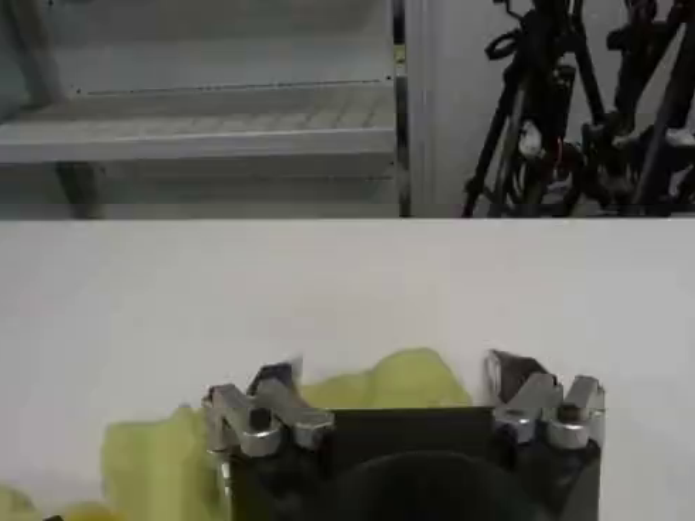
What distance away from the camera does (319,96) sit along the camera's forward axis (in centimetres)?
101.5

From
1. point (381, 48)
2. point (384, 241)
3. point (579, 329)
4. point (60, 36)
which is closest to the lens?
point (579, 329)

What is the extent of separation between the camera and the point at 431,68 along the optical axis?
3.705ft

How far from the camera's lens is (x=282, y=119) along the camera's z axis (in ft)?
2.952

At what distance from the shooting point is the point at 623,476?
0.165 m

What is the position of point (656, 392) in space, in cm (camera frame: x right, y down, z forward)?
(13.8, 5.9, 19.5)

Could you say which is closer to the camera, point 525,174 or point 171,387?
point 171,387

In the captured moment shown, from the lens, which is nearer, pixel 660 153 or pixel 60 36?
pixel 660 153

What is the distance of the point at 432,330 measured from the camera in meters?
0.250

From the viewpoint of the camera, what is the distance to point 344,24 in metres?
1.040

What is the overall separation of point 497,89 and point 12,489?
1.186 metres

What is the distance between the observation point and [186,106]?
1.038 m

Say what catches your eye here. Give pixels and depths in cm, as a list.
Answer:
- bunched sleeve [397, 382]: 21.9 cm

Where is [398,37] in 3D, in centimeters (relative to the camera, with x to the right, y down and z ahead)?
(6.8, -29.3, 61.6)

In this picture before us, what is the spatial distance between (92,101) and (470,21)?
92.5cm

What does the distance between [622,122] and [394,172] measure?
519 mm

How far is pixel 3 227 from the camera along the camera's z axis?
16.64 inches
